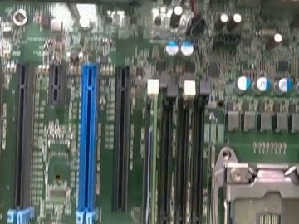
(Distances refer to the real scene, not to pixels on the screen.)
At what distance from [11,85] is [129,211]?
0.11 m

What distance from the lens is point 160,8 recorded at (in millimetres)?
218

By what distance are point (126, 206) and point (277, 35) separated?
0.469 feet

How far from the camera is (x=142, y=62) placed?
0.21 metres

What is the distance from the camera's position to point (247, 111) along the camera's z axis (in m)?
0.21

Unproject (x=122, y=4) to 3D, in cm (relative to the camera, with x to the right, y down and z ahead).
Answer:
(-1.8, -7.0, 21.7)

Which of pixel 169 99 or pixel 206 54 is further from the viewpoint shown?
pixel 206 54

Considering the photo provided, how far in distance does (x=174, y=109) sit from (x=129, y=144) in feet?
0.12

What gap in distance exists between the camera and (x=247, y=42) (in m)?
0.22

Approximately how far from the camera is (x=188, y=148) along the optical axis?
0.21 meters

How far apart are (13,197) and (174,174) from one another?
0.10 m

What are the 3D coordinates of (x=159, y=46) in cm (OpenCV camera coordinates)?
(0.7, -4.2, 21.6)

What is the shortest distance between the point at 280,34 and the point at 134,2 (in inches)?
3.87

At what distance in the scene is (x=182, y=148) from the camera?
0.21 m

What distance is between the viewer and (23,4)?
214 mm

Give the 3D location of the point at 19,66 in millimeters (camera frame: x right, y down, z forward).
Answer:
(-80, -28, 200)

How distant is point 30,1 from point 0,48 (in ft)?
0.12

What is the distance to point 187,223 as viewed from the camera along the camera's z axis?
204mm

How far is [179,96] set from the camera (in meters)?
0.21
